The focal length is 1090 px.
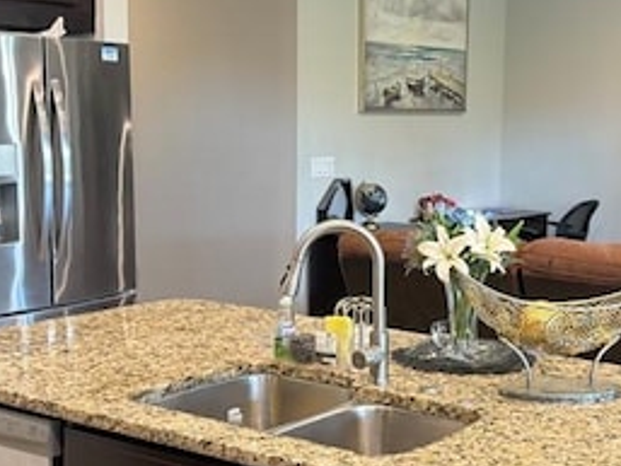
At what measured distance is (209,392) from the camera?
254 cm

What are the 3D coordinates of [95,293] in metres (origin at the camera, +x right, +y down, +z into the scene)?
(-0.86, 0.25, 4.57)

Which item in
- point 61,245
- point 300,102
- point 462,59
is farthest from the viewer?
point 462,59

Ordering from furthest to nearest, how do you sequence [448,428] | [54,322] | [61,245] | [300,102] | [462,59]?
[462,59] > [300,102] > [61,245] > [54,322] > [448,428]

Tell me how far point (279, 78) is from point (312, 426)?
13.8 feet

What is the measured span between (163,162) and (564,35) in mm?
3072

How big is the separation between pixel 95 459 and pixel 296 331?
59cm

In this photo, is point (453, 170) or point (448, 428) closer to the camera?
point (448, 428)

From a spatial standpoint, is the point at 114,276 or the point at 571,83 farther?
the point at 571,83

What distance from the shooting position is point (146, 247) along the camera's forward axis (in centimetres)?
710

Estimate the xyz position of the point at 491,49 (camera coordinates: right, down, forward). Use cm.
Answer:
(135, -137, 805)

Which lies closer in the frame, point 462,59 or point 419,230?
point 419,230

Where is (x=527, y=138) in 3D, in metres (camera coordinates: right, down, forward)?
(1.64, -0.71, 8.09)

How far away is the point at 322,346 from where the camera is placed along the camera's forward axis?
2621mm

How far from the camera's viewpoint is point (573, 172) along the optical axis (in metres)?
7.88

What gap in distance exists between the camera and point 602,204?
305 inches

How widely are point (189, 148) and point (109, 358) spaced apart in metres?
4.19

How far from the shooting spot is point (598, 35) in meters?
7.70

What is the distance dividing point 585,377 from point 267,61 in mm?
4251

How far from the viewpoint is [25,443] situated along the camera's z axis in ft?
7.99

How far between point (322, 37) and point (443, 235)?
13.7 feet

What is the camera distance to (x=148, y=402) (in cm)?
239

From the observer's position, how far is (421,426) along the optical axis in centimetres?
230
